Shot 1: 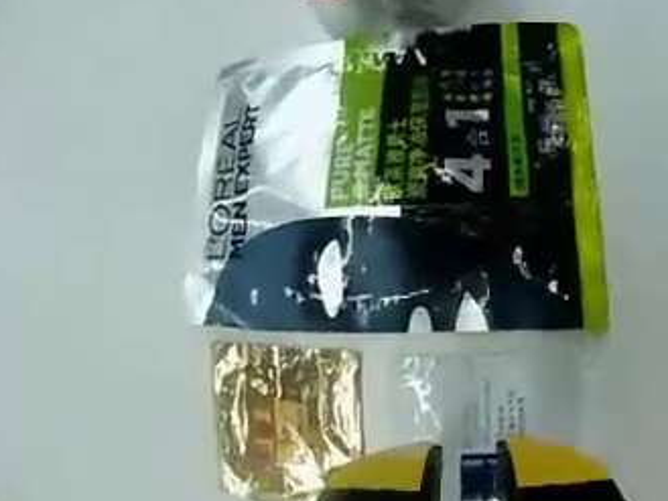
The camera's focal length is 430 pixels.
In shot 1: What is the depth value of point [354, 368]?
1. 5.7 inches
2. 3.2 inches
1. 5.7 inches
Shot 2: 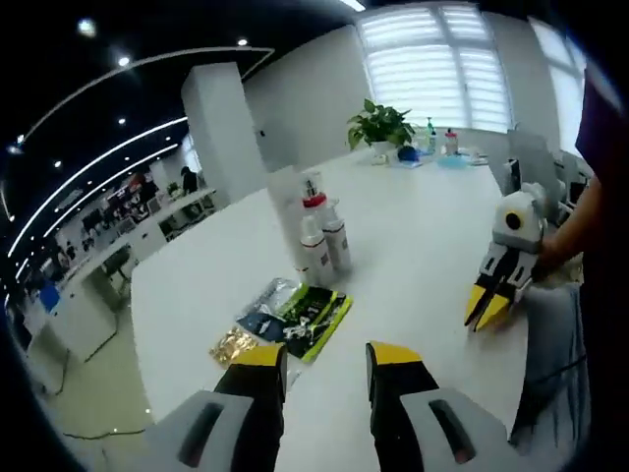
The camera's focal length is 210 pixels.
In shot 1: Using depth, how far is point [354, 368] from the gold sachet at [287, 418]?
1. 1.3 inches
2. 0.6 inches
1. 1.3 inches
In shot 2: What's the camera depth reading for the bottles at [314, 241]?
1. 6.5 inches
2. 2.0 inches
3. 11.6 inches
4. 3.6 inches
3. 11.6 inches
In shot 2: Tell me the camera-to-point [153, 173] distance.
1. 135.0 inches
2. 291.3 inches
1. 135.0 inches
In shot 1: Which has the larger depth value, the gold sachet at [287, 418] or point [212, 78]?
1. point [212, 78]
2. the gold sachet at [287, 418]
1. point [212, 78]
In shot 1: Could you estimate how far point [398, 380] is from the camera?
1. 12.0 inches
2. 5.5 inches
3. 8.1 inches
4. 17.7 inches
2. 5.5 inches
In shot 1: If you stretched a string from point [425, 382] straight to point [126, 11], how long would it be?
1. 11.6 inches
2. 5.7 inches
1. 11.6 inches
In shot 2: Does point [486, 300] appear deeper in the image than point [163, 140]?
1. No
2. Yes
1. No
